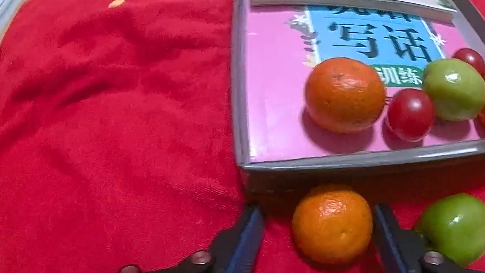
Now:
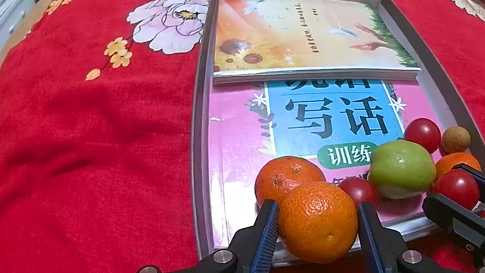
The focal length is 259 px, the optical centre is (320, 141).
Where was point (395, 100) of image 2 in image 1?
[435, 35]
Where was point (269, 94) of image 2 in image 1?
[311, 15]
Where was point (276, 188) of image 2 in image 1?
[335, 82]
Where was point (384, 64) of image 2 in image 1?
[422, 1]
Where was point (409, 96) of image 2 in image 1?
[448, 34]
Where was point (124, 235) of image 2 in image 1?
[139, 155]
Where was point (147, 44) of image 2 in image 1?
out of view
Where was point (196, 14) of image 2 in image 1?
out of view
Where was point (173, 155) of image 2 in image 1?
[205, 67]
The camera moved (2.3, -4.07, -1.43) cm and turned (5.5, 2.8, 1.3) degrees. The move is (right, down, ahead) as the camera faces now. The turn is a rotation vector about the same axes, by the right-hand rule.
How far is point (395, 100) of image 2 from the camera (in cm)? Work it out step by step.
Match in image 1: (435, 35)
Lens distortion: too large to triangulate
Depth by eye: about 23.6 cm
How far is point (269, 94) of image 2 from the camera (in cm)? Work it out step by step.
Match in image 1: (311, 15)
Lens distortion: too large to triangulate
Depth by eye: about 20.7 cm
